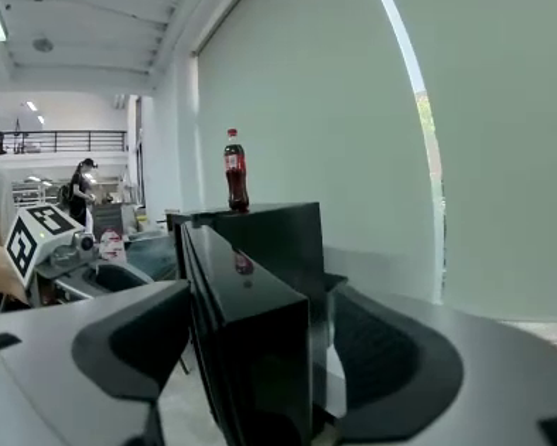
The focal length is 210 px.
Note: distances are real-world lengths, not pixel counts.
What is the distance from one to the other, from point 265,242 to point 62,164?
7.673 m

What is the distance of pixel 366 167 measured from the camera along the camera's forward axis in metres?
0.775

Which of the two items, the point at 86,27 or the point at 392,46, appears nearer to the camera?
the point at 392,46

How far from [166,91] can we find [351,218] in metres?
2.324

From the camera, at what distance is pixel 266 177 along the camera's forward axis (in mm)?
1214

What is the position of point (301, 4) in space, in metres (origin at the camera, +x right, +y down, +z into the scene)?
(0.145, -1.082, 0.737)

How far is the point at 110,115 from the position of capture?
511.6cm

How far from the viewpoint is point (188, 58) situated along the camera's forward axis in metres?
1.623

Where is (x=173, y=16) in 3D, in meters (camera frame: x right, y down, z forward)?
(-0.985, -1.914, 1.283)

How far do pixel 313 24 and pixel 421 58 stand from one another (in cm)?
56.1

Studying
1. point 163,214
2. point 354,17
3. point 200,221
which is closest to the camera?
point 200,221

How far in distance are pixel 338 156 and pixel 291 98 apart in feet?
1.318

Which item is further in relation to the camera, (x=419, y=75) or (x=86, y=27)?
(x=86, y=27)

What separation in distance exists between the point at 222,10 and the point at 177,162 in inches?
53.94

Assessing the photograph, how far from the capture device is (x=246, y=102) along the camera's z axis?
1.213m

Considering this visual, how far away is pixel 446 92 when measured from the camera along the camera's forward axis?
492mm

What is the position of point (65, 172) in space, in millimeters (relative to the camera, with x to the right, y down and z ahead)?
(-6389, -1239, 4538)

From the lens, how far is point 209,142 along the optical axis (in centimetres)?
165.6

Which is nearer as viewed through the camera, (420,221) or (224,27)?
(420,221)

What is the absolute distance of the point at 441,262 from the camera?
651 millimetres

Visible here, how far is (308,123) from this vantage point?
3.012 ft

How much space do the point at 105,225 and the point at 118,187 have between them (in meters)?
3.544

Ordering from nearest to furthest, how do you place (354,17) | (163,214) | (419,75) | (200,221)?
(200,221) → (419,75) → (354,17) → (163,214)
